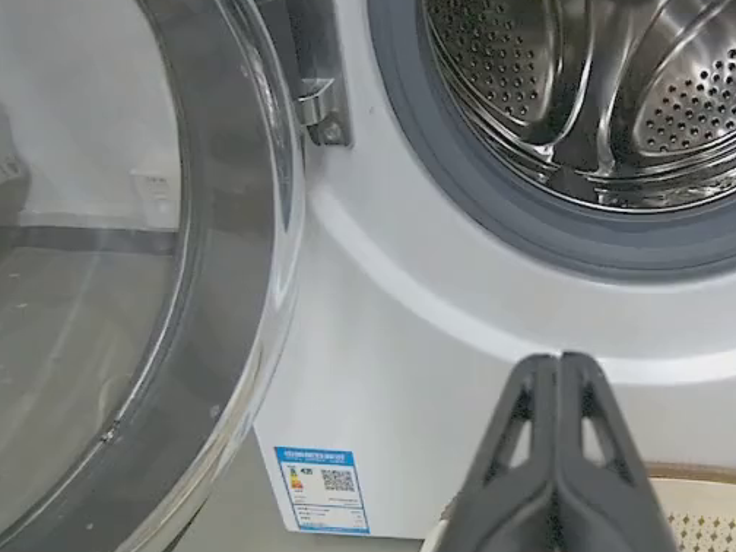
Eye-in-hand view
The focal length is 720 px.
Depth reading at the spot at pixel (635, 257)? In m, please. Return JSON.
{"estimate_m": 0.473}
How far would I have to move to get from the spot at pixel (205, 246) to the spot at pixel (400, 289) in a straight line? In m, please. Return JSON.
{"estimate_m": 0.170}
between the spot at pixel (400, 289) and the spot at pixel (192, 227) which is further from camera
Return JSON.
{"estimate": "spot at pixel (400, 289)"}
